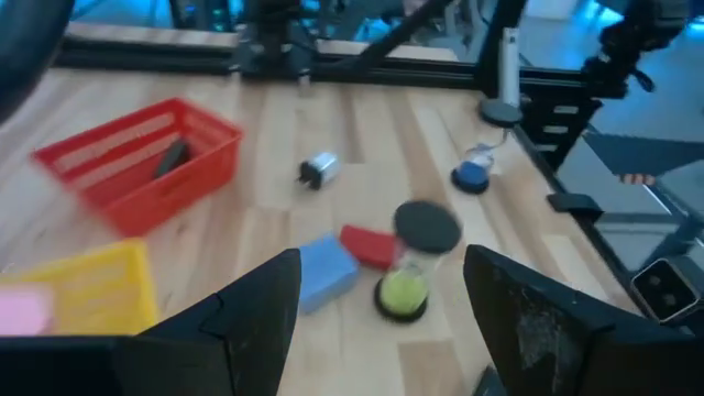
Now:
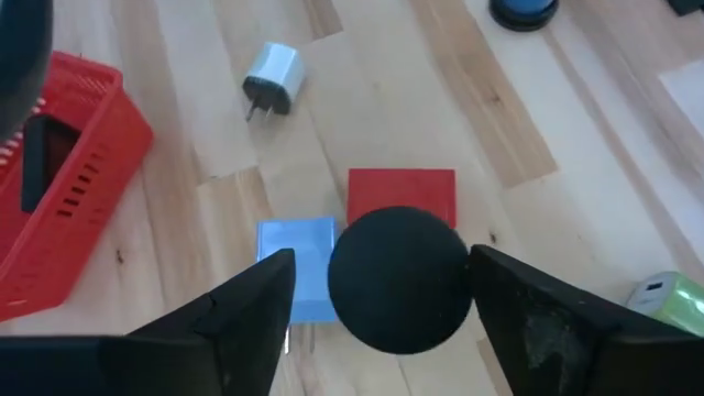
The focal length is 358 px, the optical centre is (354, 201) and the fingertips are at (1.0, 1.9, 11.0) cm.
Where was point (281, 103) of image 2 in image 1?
[316, 181]
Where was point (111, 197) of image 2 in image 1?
[193, 196]
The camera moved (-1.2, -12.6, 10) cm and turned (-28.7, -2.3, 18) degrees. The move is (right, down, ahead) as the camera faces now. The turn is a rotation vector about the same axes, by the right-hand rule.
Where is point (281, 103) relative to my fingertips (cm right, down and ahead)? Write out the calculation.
Same point in image 1: (316, 181)
Lens distortion: small
Without the rotation = (316, 181) rotated by (28.7, 2.3, -18) degrees = (289, -4)
Disparity in y = -4 − 103 = -107 px
Pixels from centre = -4 − 201 = -205 px
Depth = (focal length × move down − pixels from centre × move ahead) ÷ disparity = (358 × (-12.6) − (-205) × 10) ÷ (-107) = (-4510.8 − (-2050)) ÷ (-107) = -2460.8 ÷ (-107) = 23.0 cm
Right of the camera = (x − centre x) × depth ÷ focal length = (281 − 354) × 23.0 ÷ 358 = -4.7 cm
Down from the camera = (y − centre y) × depth ÷ focal length = (103 − 201) × 23.0 ÷ 358 = -6.3 cm
From the fingertips = (right, down, depth) − fingertips = (-4.7, -6.3, 23.0) − (1.0, 1.9, 11.0) = (-5.7, -8.2, 12.0) cm
Between the fingers? no
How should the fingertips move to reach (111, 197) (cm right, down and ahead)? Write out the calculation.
Same point in image 1: (193, 196)
Lens distortion: small
Without the rotation = (193, 196) rotated by (28.7, 2.3, -18) degrees = (171, 61)
Disparity in y = 61 − 197 = -136 px
Pixels from centre = 61 − 201 = -140 px
Depth = (focal length × move down − pixels from centre × move ahead) ÷ disparity = (358 × (-12.6) − (-140) × 10) ÷ (-136) = (-4510.8 − (-1400)) ÷ (-136) = -3110.8 ÷ (-136) = 22.9 cm
Right of the camera ≈ -15.7 cm
Down from the camera ≈ -0.3 cm
From the fingertips = (right, down, depth) − fingertips = (-15.7, -0.3, 22.9) − (1.0, 1.9, 11.0) = (-16.7, -2.2, 11.9) cm
Between the fingers? no
